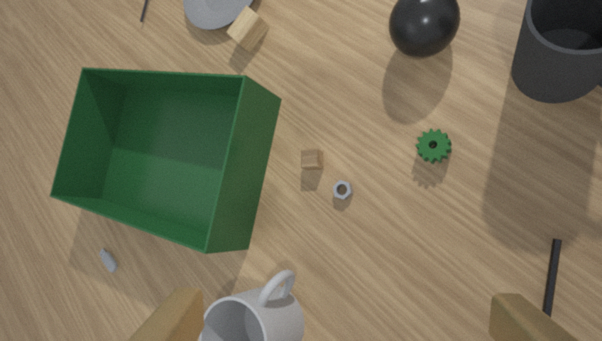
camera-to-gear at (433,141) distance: 341 millimeters
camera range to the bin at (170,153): 517 millimeters
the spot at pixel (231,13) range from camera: 491 millimeters
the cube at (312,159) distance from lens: 393 millimeters
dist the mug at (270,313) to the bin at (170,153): 291 millimeters
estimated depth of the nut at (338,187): 389 millimeters
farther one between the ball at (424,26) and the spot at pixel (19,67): the spot at pixel (19,67)
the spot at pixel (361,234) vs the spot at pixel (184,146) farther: the spot at pixel (184,146)
